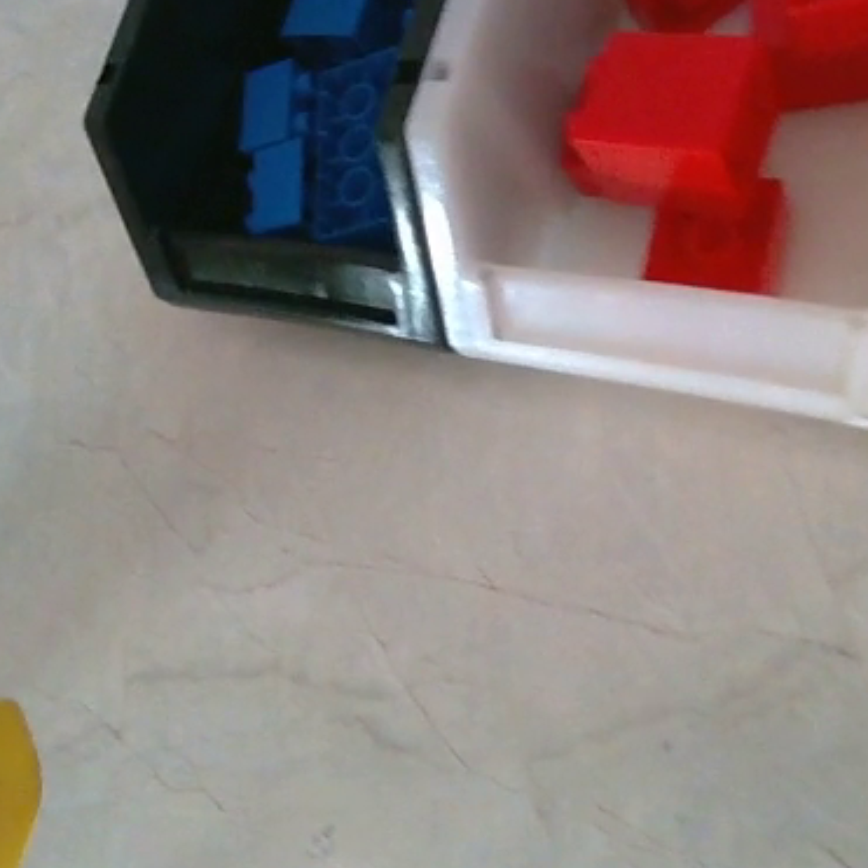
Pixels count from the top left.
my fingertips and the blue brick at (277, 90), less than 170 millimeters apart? no
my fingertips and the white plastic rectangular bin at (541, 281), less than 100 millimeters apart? no
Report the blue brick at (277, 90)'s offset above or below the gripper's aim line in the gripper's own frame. up 29 millimeters
